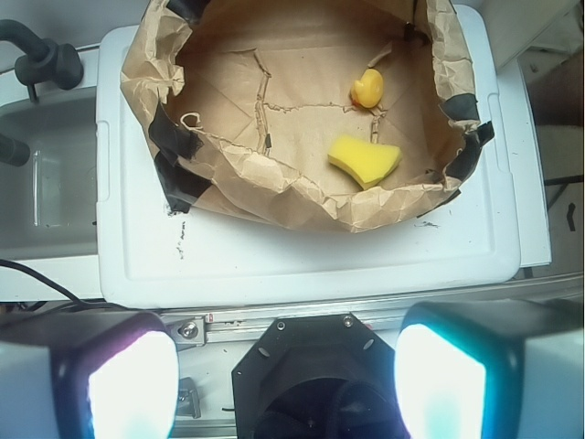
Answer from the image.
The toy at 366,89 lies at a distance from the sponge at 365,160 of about 2.7 inches.
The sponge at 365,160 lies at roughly 11.2 inches from the camera.
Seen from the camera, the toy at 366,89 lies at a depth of 11.2 inches.
